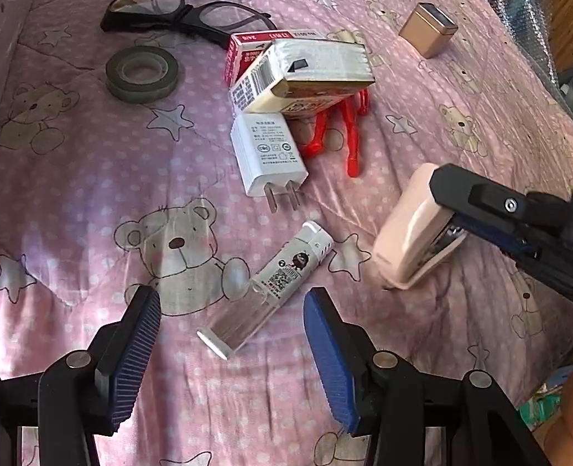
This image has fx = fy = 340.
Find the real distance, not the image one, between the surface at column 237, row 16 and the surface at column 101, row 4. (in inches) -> 4.8 in
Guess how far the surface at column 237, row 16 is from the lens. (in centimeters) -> The camera is 22.4 cm from the surface at column 237, row 16.
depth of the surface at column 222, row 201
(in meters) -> 0.171 m, roughly.
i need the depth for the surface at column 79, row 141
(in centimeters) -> The camera is 15.4 cm from the surface at column 79, row 141.
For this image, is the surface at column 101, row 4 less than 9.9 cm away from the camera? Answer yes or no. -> No.
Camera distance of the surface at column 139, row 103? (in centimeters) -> 17.8 cm from the camera.
